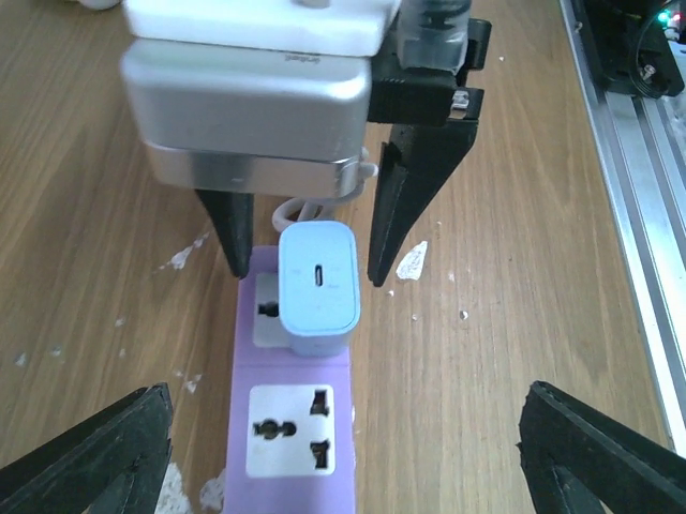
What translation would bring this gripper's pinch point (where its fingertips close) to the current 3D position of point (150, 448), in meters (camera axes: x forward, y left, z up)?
(-0.010, 0.040, -0.004)

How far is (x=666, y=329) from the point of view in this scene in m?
0.241

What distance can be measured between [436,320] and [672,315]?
146 millimetres

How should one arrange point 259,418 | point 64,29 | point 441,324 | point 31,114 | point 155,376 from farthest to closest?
1. point 64,29
2. point 31,114
3. point 441,324
4. point 155,376
5. point 259,418

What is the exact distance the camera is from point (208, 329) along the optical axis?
20.6cm

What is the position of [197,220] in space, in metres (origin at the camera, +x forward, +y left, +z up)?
(0.230, 0.079, 0.023)

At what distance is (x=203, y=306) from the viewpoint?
210 mm

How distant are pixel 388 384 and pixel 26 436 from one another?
161mm

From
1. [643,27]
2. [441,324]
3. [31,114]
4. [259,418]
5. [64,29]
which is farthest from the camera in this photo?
[643,27]

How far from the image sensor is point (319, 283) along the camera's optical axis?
5.79 inches

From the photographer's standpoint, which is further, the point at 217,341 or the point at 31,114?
the point at 31,114

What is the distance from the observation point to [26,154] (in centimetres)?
23.3

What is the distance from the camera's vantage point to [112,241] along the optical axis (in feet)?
0.717

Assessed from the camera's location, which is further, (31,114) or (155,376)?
(31,114)

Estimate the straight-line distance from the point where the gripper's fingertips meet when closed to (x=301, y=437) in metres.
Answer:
0.078

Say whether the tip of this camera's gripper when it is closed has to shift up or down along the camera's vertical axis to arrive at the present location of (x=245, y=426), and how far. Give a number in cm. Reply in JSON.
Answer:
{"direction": "down", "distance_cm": 3.0}

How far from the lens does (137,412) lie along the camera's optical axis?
0.081m

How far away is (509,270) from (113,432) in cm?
21.9

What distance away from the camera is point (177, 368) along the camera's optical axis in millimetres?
197

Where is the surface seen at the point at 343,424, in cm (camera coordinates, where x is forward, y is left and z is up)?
(16.7, -0.1, -6.5)

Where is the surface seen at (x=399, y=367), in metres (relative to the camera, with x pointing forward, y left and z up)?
(0.210, -0.029, -0.053)

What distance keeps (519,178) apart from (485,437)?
0.534ft

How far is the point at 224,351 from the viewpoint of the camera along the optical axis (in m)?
0.203

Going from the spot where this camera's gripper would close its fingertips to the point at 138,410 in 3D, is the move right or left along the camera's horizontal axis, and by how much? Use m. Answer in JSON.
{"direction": "left", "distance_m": 0.041}

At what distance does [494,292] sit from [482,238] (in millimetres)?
34

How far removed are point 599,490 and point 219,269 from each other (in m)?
0.189

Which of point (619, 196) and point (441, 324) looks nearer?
point (441, 324)
